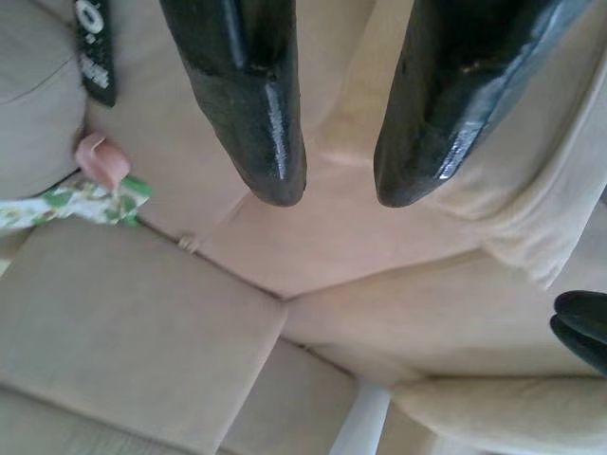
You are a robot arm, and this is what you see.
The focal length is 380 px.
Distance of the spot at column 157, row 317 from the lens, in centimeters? 84.9 cm.
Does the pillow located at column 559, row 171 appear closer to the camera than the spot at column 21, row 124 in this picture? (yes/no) Yes.
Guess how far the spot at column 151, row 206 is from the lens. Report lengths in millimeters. 731 mm.
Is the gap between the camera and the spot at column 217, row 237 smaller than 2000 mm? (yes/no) Yes.
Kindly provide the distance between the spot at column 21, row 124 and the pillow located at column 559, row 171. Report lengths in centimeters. 52.1 cm.
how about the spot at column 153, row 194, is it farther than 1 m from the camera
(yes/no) No.
